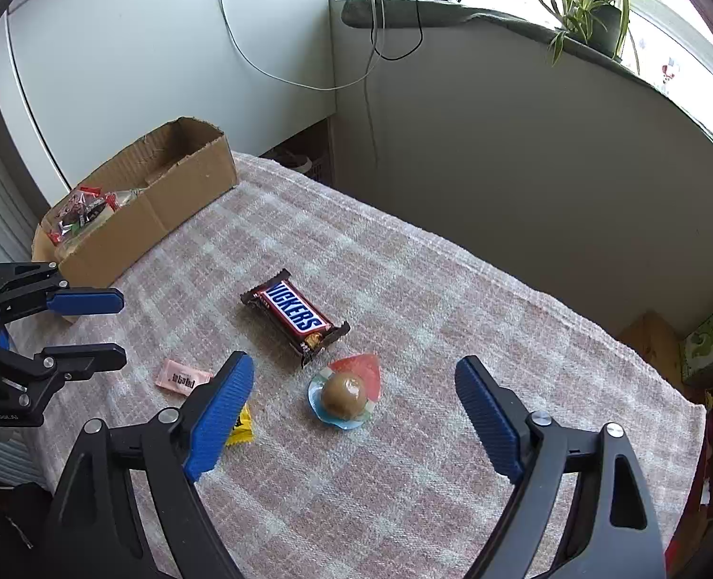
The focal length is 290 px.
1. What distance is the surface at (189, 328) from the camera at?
19.7 cm
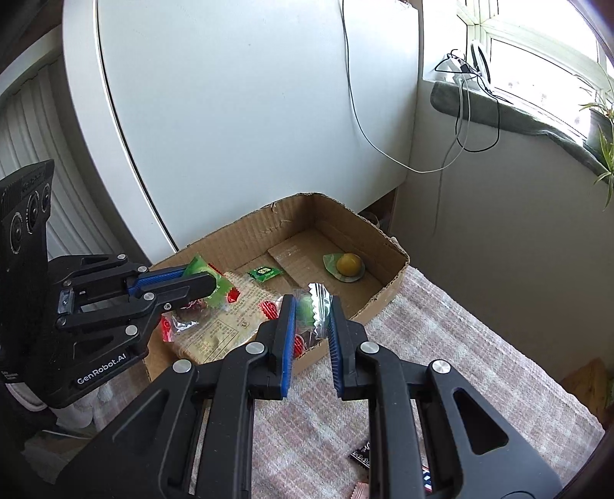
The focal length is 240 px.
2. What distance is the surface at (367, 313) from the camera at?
19.9 cm
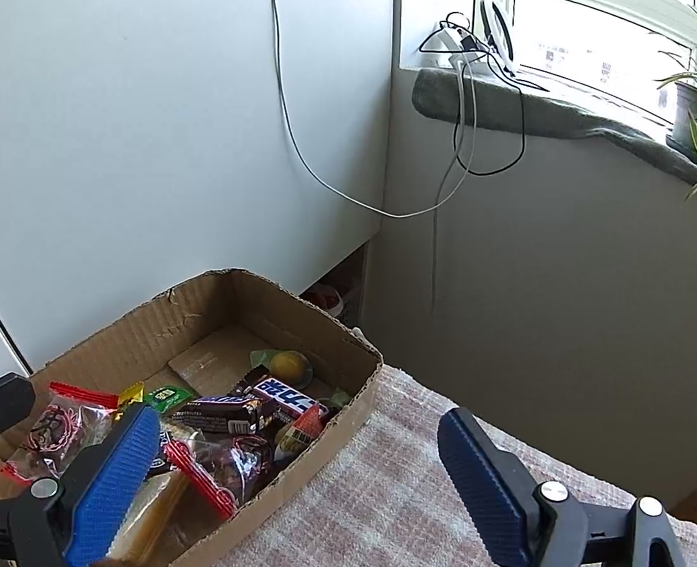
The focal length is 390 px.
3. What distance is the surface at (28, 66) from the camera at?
16.2 cm
